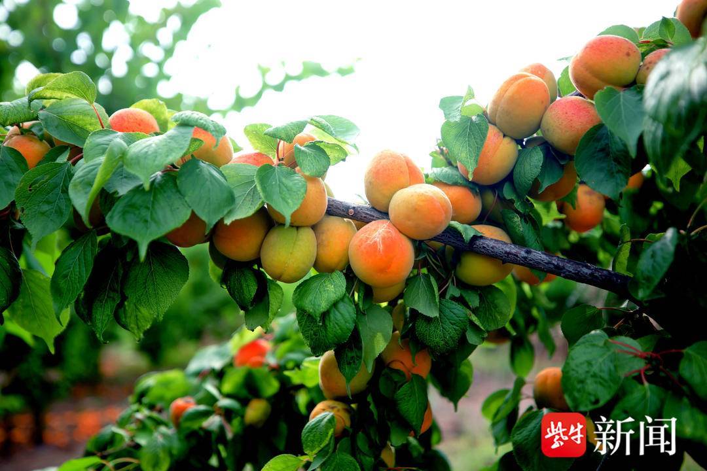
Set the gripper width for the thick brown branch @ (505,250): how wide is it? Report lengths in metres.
about 0.012 meters

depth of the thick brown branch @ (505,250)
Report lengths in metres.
about 0.528 meters

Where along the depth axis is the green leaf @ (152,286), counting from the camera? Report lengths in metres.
about 0.498 meters

